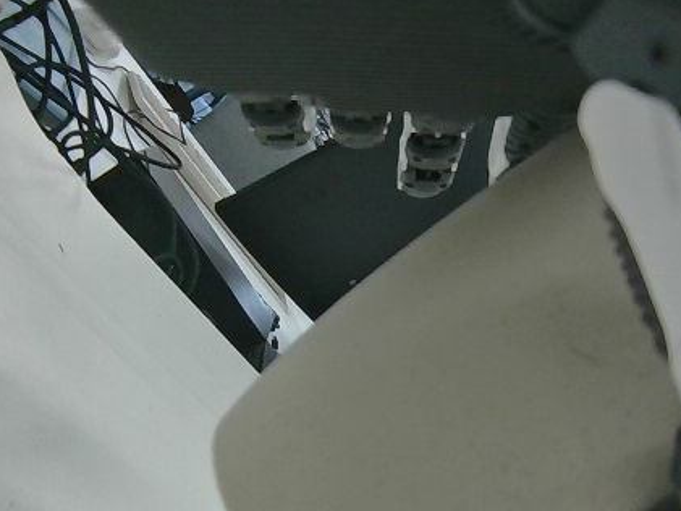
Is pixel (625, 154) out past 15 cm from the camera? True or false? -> False.
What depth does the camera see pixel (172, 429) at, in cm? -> I'd say 47.7 cm.
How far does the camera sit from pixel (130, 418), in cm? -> Around 43.8 cm.
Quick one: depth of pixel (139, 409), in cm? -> Around 45.3 cm.
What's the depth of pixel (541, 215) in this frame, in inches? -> Close to 4.3 in.
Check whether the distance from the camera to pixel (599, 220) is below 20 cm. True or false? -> True.
